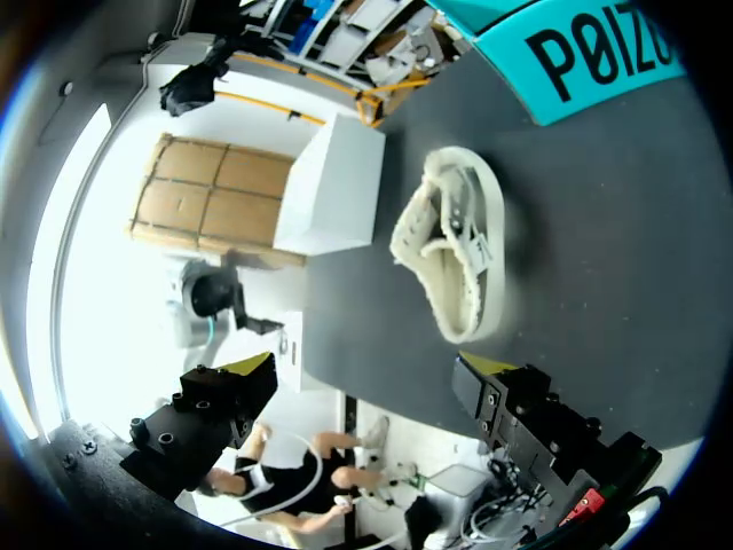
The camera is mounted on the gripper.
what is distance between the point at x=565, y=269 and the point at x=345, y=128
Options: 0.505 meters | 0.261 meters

0.505 meters

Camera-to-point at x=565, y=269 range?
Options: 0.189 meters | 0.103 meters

0.189 meters

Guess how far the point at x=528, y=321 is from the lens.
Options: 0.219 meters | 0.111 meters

0.219 meters

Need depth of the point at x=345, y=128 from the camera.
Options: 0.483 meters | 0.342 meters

0.483 meters

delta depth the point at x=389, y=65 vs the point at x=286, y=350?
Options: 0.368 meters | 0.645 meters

0.368 meters

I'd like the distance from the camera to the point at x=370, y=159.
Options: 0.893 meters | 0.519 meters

0.519 meters

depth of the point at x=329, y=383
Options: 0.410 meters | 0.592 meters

0.592 meters

